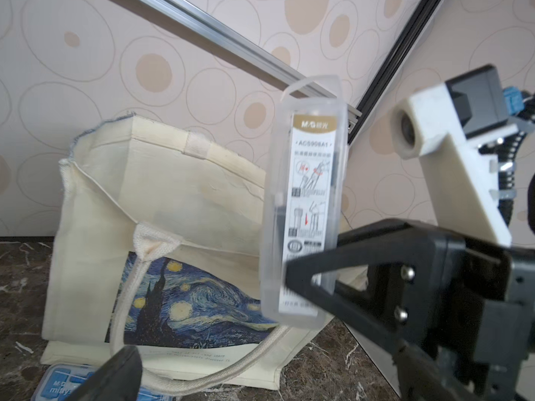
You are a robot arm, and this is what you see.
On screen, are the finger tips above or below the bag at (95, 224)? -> Below.
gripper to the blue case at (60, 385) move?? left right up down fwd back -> 254 millimeters left, 228 millimeters down and 128 millimeters forward.
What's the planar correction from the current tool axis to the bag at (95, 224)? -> 160 millimeters left and 26 millimeters down.
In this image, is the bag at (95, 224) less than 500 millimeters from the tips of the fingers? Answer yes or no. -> Yes.
